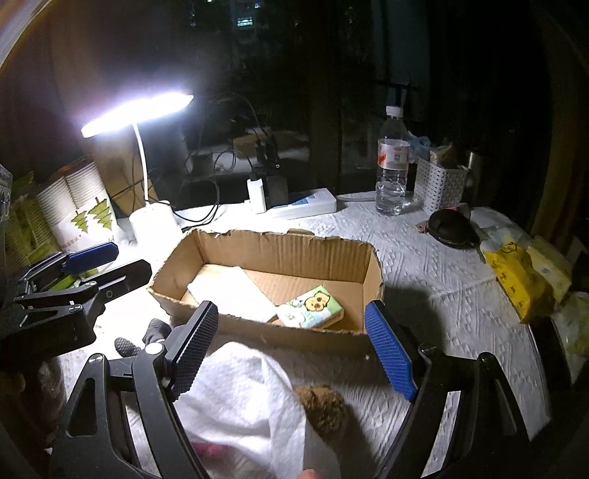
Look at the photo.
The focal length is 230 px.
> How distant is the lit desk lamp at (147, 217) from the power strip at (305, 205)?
316 millimeters
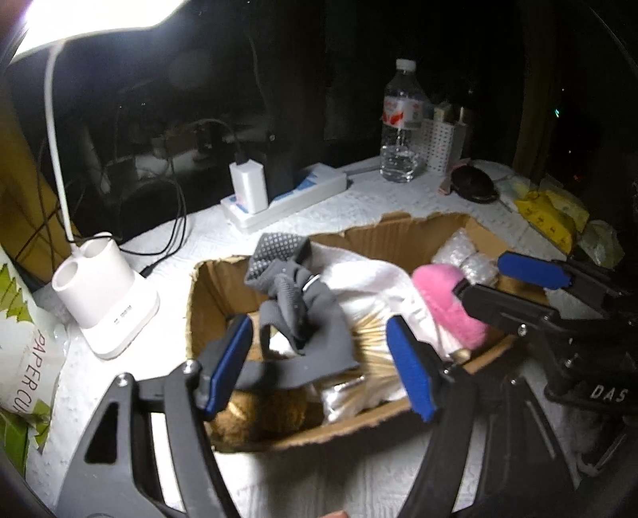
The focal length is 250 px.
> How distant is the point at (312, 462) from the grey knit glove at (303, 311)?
108 millimeters
